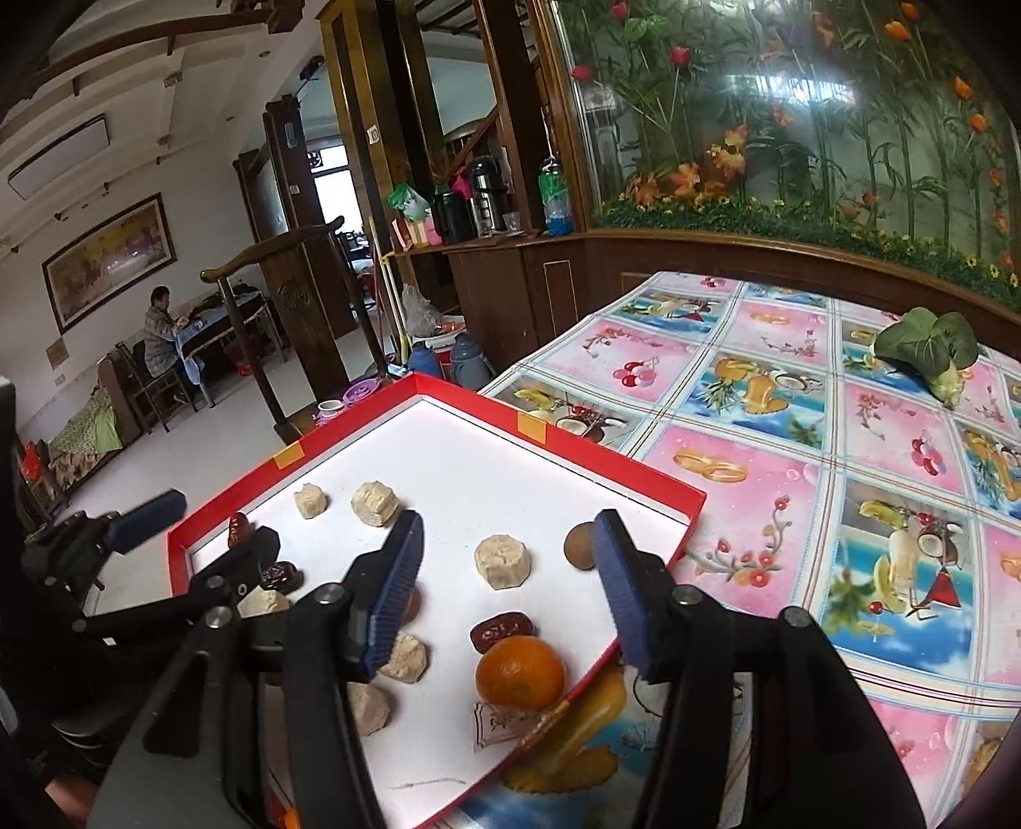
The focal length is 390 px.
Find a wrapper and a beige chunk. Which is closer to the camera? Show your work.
Wrapper: pixel (505, 721), depth ≈ 11.3 cm
Beige chunk: pixel (503, 562), depth ≈ 18.3 cm
Depths: 11.3 < 18.3
Closer to the camera: wrapper
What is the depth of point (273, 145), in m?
2.448
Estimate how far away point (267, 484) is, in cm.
26.6
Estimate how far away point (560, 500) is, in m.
0.234
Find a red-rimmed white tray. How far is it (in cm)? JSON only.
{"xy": [639, 476], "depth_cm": 21.3}
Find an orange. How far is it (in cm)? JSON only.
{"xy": [521, 670], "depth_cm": 12.7}
